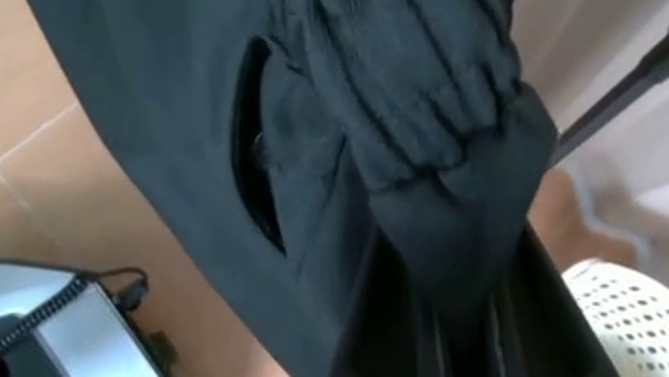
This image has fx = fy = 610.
### Roughly how far is the surface at (651, 117) from the surface at (0, 226) in the actual scene? Measure in millimetres. A rough figure will do. Spell it out.
one thousand two hundred nine millimetres

### What is the true 3D distance from the surface at (656, 250) to the surface at (225, 353)? Measure in millimetres. A rough figure will do. Spell it out.
nine hundred thirteen millimetres

### depth of the surface at (654, 289)
Measure in millimetres. A rough figure will do. Spell it out.
nine hundred sixty-four millimetres

### Is the separation between the surface at (0, 226) and the camera under 1700 millimetres? Return a boolean.
true

### I'd like the distance from the camera to the surface at (643, 364). Measure in millimetres. A rough figure will do. Spell it out.
one thousand one hundred twenty-eight millimetres

### What's the camera depth reading for the surface at (651, 117)? Measure in millimetres. A rough figure will do. Spell it out.
one thousand twenty-two millimetres

